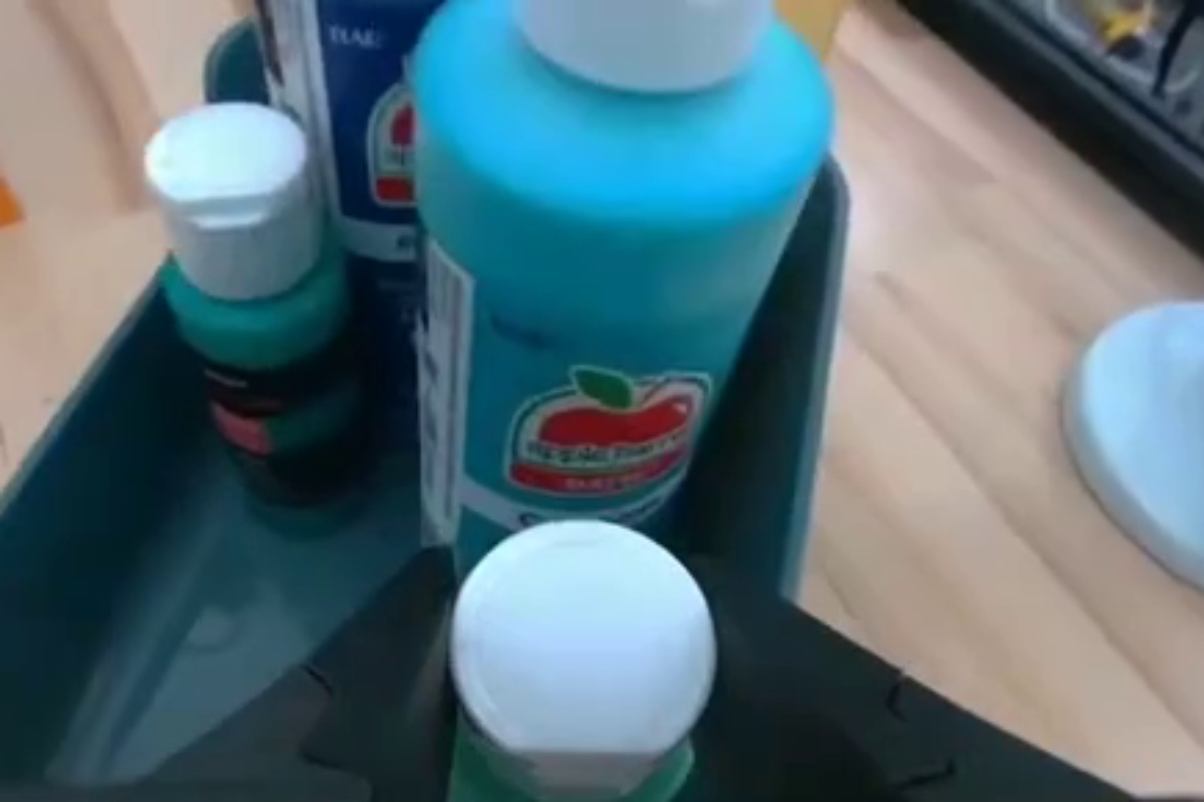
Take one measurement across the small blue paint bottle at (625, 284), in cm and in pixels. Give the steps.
Actual size ≈ 4.3 cm
Endpoints: (427, 284), (768, 284)
Size in pixels = 768 - 427 = 341 px
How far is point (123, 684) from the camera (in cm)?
19.5
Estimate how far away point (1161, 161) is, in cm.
29.3
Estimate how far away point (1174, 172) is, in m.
0.291
